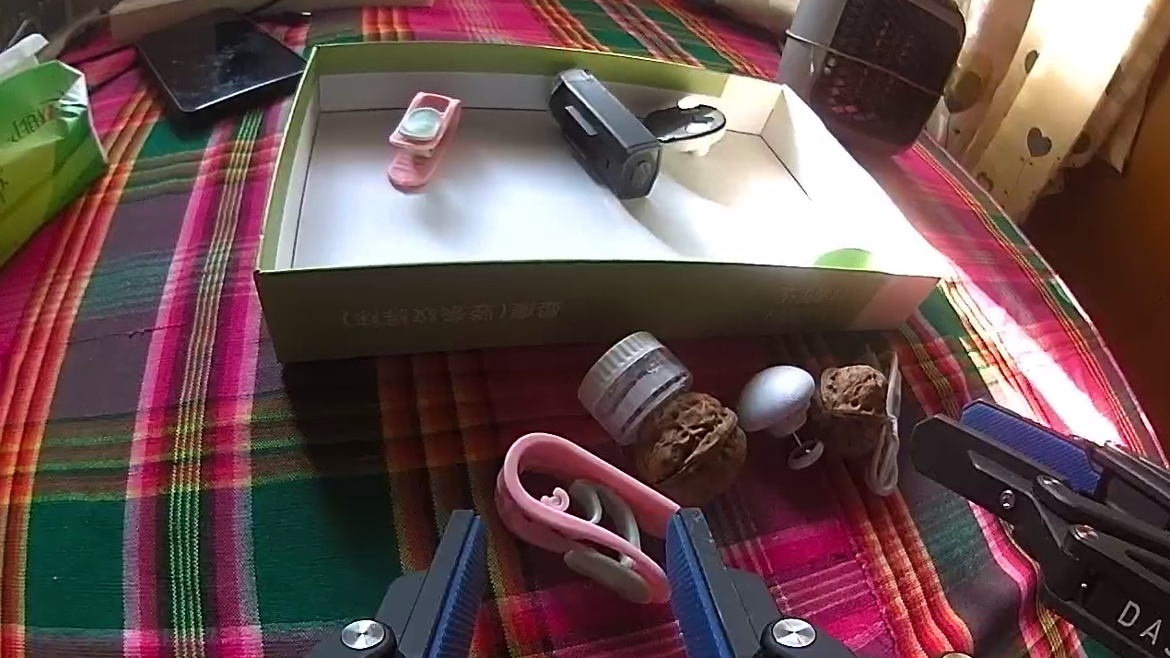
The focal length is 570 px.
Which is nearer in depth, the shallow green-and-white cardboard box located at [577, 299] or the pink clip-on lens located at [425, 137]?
the shallow green-and-white cardboard box

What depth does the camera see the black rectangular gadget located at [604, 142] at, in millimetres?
213 millimetres

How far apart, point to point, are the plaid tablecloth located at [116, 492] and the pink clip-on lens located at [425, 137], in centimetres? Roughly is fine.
15 centimetres

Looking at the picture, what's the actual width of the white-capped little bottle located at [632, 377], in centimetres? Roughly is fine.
3 centimetres

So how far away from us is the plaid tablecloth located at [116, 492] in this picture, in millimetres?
114 millimetres

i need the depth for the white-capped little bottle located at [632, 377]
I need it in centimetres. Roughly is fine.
14 centimetres

